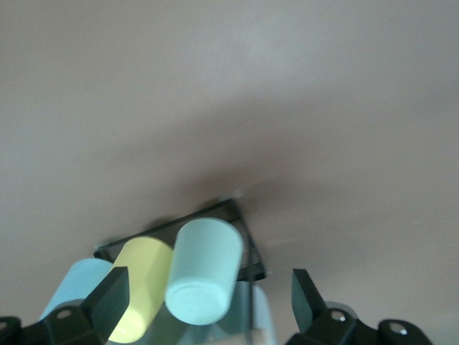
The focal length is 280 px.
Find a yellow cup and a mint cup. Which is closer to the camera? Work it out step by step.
Yellow cup: at (143, 277), depth ≈ 27.8 cm
Mint cup: at (204, 273), depth ≈ 24.5 cm
Depths: 24.5 < 27.8
Closer to the camera: mint cup
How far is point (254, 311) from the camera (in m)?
0.297
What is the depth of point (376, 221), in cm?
38.9
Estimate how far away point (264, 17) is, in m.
0.318
